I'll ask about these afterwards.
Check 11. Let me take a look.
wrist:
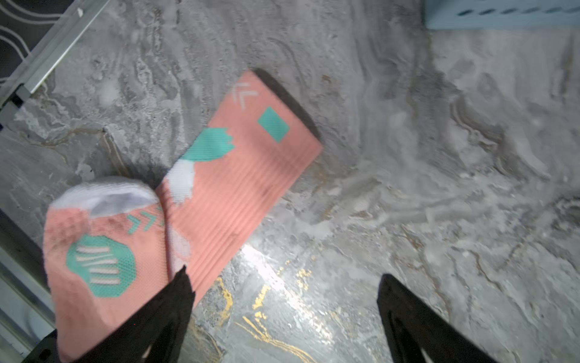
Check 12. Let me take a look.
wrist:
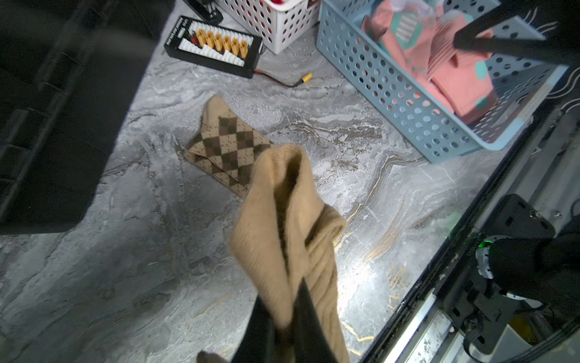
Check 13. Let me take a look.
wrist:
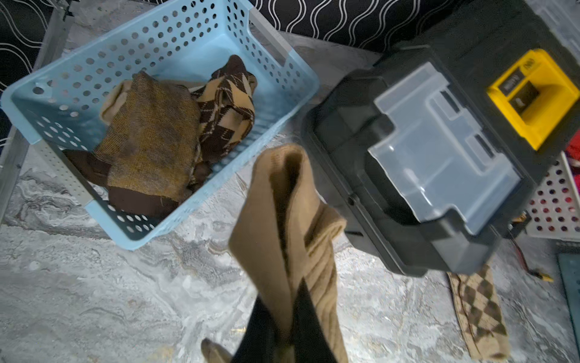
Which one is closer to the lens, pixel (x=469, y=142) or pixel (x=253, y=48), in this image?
pixel (x=469, y=142)
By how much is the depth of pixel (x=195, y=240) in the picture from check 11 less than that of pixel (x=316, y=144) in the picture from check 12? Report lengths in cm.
13.2
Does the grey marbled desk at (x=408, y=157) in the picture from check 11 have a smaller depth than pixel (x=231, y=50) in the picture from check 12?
yep
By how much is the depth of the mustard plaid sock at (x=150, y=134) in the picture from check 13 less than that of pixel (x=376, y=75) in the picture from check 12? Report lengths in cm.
6.3
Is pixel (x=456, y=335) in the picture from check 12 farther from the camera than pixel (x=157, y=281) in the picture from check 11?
yep
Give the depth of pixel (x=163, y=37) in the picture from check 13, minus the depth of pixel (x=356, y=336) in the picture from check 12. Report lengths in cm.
5.1
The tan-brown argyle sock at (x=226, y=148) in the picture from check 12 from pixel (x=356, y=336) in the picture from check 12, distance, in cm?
27.1
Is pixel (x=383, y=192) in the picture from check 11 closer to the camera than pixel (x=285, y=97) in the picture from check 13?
yep
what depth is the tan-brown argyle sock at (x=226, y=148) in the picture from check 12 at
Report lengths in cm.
27.7
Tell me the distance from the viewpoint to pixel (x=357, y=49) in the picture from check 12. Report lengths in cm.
28.3
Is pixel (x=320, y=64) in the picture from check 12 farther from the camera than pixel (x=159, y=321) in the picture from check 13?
yep
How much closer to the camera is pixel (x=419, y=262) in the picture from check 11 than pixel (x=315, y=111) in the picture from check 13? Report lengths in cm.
5.4
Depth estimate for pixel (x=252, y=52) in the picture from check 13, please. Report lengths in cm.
33.8
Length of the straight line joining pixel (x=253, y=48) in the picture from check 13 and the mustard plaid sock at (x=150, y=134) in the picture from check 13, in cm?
20.7
